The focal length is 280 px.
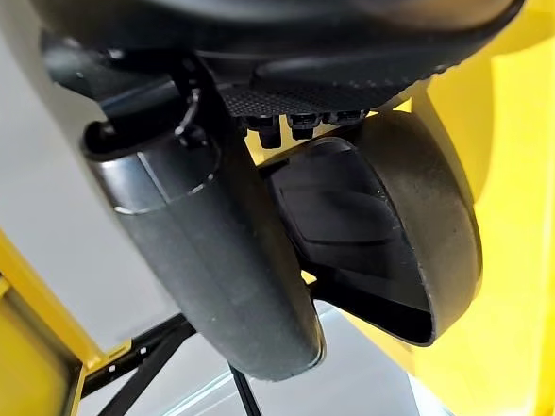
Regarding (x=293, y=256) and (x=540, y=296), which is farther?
(x=540, y=296)

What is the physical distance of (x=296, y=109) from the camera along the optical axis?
70 mm

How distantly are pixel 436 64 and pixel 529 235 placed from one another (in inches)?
3.98

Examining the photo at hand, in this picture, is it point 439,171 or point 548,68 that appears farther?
point 439,171

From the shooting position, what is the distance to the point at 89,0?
38 mm

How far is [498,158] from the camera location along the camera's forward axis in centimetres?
10.7

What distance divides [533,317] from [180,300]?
15.4cm

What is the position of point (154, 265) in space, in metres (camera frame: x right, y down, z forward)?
(-0.026, 0.012, 0.060)

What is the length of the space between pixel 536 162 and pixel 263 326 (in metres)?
0.11

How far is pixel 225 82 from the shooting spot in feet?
0.18

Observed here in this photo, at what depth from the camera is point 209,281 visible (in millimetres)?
60

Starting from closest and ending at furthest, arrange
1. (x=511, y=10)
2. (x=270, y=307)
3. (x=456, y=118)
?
(x=511, y=10), (x=270, y=307), (x=456, y=118)

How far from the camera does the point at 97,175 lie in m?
0.05

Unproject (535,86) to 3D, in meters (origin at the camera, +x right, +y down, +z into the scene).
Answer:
(0.080, -0.038, 0.088)

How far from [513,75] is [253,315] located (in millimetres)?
109

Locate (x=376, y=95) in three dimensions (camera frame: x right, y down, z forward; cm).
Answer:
(2.1, -2.4, 6.2)

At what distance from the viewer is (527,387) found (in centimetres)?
14.9

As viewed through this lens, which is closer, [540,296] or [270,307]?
[270,307]

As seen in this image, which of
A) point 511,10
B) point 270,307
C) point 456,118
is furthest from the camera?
point 456,118

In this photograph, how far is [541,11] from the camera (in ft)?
0.26

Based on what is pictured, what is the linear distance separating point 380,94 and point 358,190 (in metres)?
0.12

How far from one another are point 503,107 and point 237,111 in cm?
9.2

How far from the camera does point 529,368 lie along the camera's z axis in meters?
0.14
